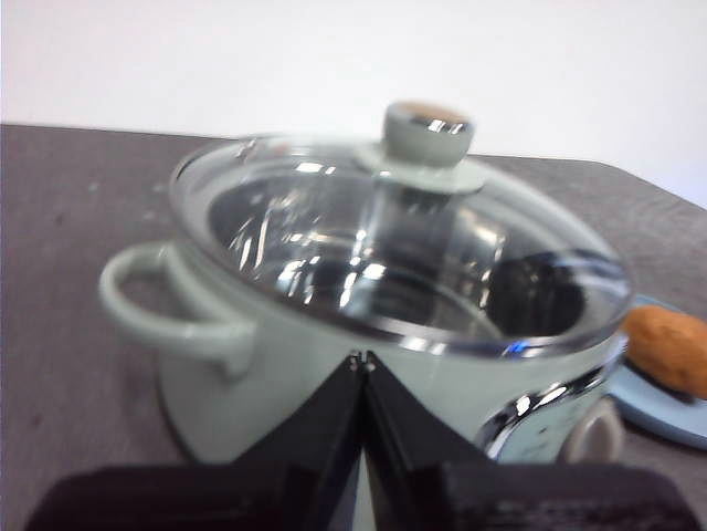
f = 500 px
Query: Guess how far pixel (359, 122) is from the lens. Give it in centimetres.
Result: 82.7
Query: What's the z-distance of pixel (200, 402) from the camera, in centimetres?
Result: 23.4
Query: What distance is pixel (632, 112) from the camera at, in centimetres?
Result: 102.1
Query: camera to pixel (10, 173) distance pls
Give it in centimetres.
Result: 51.3
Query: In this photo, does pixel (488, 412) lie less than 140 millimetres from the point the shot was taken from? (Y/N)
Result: N.
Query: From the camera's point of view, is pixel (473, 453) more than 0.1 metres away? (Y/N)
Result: N.
